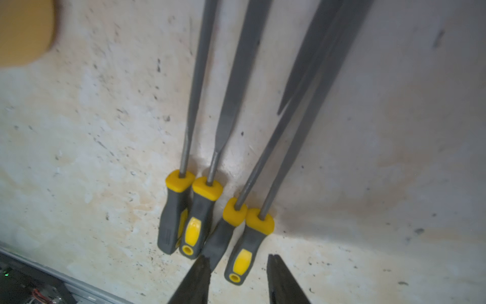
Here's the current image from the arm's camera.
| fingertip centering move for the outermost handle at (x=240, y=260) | 0.000m to the left, 0.010m down |
